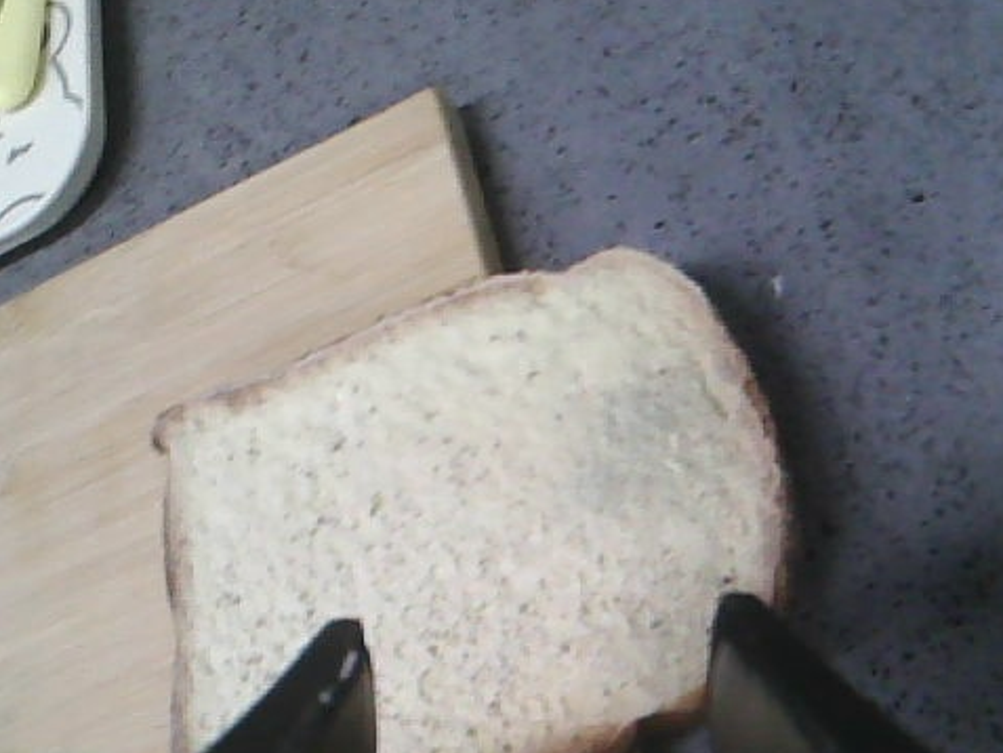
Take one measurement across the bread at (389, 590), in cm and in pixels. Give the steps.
Physical size ~ 13.7 cm
Edge pixels: (177, 675), (773, 437)
Apparent size = sqrt((773 - 177)**2 + (675 - 437)**2) = 642 px
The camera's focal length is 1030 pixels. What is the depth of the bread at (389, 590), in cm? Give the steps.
Depth = focal length * physical size / apparent size = 1030 * 13.7 / 642 = 22.0 cm
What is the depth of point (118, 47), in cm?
37.0
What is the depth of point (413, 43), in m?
0.317
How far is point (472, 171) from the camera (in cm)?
27.8
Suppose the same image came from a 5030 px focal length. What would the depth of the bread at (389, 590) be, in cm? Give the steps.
Depth = focal length * physical size / apparent size = 5030 * 13.7 / 642 = 107.3 cm
